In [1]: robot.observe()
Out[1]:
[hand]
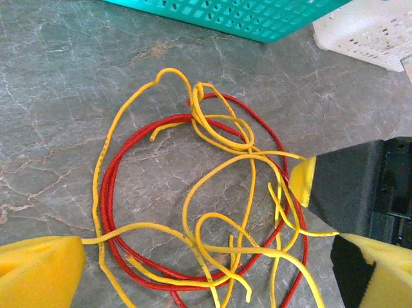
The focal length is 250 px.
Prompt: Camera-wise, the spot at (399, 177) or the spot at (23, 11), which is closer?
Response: the spot at (399, 177)

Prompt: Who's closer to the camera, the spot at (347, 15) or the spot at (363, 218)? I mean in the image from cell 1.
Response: the spot at (363, 218)

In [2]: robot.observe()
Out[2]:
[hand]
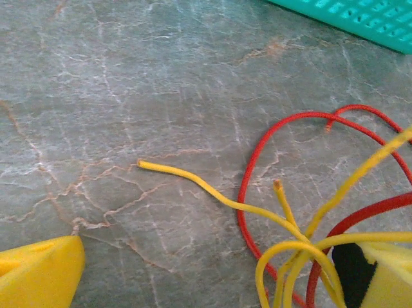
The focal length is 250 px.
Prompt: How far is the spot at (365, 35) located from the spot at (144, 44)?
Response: approximately 6.4 inches

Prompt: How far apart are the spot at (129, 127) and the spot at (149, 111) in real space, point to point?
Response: approximately 0.5 inches

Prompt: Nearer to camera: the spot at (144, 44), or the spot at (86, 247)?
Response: the spot at (86, 247)

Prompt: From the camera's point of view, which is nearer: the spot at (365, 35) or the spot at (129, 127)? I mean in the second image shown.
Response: the spot at (129, 127)

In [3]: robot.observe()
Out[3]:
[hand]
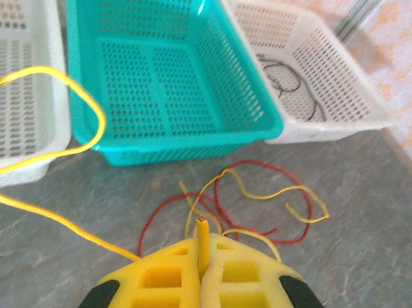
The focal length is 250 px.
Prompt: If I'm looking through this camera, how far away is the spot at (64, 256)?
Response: approximately 11.0 inches

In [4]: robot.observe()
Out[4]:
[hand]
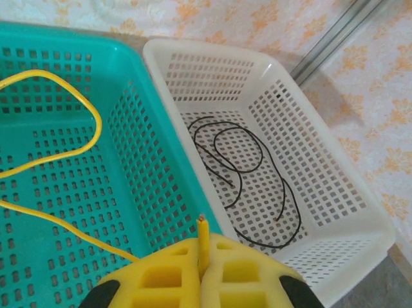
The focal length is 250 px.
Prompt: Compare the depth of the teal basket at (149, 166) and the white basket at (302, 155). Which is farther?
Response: the white basket

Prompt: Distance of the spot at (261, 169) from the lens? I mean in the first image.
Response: approximately 8.5 inches

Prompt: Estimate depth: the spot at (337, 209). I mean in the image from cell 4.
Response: approximately 15.0 inches

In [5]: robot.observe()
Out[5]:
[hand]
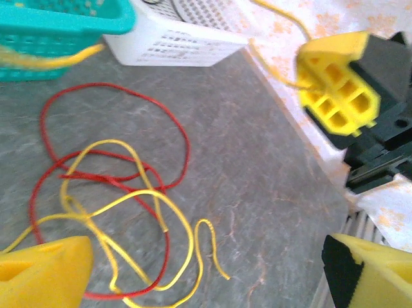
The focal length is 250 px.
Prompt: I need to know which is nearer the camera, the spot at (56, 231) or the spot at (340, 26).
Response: the spot at (56, 231)

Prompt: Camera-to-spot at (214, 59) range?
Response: approximately 16.4 inches

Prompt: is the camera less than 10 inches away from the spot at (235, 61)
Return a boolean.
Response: false

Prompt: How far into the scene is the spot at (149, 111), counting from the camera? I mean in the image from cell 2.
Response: approximately 5.0 inches

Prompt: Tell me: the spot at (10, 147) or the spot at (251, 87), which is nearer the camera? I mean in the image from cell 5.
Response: the spot at (10, 147)

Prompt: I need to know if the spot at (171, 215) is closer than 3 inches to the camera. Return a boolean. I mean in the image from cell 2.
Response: false

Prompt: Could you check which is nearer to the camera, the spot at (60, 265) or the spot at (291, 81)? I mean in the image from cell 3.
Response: the spot at (60, 265)

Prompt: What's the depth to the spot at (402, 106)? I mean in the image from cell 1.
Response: approximately 15.0 inches

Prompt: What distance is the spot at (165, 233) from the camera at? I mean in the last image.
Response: approximately 9.6 inches

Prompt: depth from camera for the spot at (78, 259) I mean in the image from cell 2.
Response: approximately 3.6 inches

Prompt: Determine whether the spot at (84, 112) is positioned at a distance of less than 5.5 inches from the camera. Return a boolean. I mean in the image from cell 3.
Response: false

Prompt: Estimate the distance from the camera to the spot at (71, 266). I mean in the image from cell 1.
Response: approximately 3.5 inches

